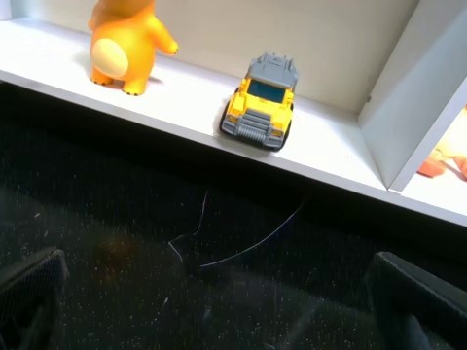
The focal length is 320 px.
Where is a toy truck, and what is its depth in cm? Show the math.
Location: (257, 116)
Opposite edges: (236, 89), (293, 108)
Apparent size = √((293 − 236)² + (108 − 89)²) = 60 px
Real size ≈ 5.3 cm
Depth = focal length × real size / apparent size = 320 × 5.3 / 60 = 28.3 cm
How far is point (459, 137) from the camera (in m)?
0.320
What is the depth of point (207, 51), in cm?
45.1
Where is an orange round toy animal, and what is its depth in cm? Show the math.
Location: (127, 28)
Opposite edges: (91, 47), (177, 47)
Apparent size = 177 − 91 = 86 px
Real size ≈ 8.5 cm
Depth = focal length × real size / apparent size = 320 × 8.5 / 86 = 31.6 cm
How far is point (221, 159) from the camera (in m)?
0.442
